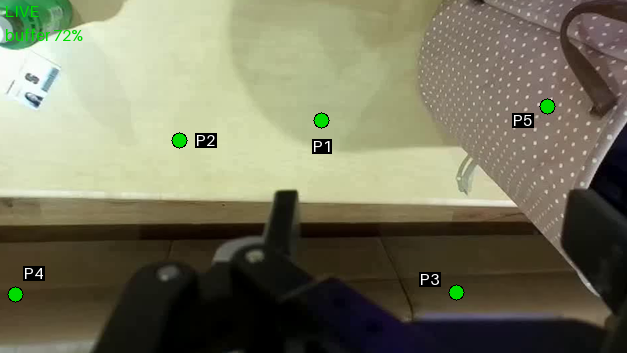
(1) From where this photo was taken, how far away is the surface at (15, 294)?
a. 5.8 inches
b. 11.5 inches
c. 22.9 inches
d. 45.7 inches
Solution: d.
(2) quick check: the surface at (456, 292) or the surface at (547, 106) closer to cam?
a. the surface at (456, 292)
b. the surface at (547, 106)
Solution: b.
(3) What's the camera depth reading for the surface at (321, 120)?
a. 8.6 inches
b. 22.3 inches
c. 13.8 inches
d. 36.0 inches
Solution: d.
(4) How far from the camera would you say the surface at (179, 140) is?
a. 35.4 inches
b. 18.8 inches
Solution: a.
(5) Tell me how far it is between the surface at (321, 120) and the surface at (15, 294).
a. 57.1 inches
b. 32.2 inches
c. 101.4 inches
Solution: b.
